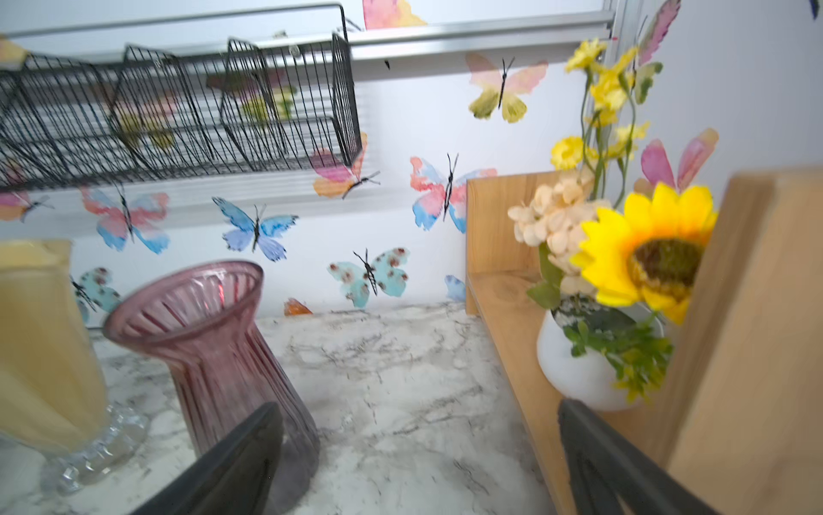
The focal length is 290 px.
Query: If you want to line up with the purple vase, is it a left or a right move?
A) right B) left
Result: B) left
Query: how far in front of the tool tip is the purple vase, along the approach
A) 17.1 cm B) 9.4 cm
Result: B) 9.4 cm
